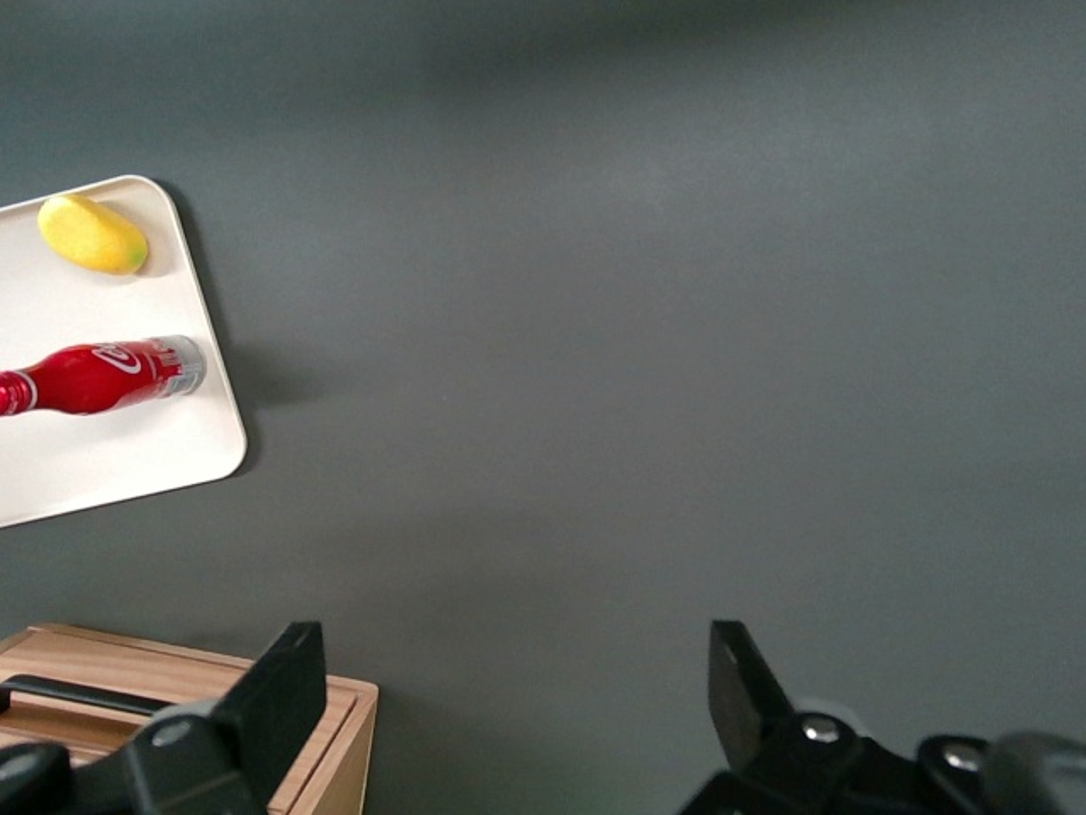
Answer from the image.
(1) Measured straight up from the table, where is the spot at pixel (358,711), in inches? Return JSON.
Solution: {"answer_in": 1.6}
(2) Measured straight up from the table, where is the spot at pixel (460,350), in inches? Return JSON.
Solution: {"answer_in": 0.0}
